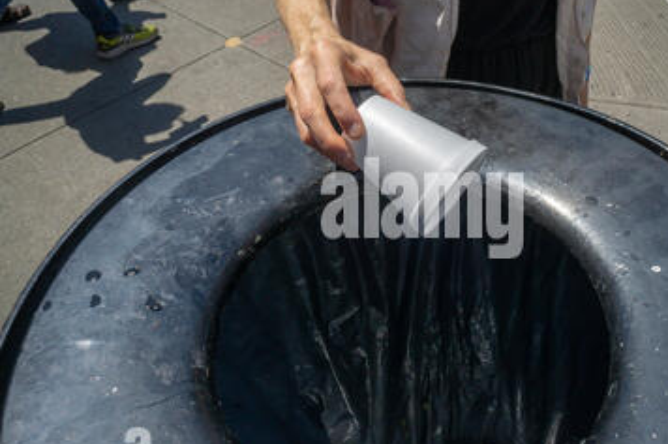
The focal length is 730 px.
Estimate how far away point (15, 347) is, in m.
0.90
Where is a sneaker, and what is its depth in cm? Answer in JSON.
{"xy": [126, 40], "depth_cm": 306.1}
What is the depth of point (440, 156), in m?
0.92
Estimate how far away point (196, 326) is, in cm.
91.7
